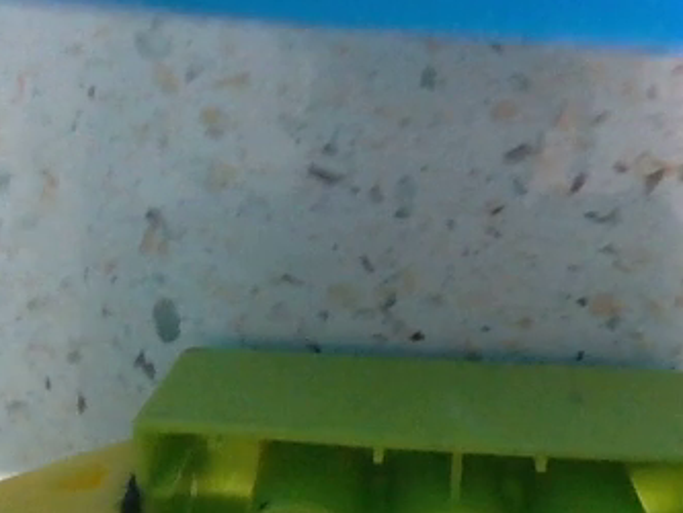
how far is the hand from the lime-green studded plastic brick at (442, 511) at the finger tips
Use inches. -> Roughly 0.5 inches.
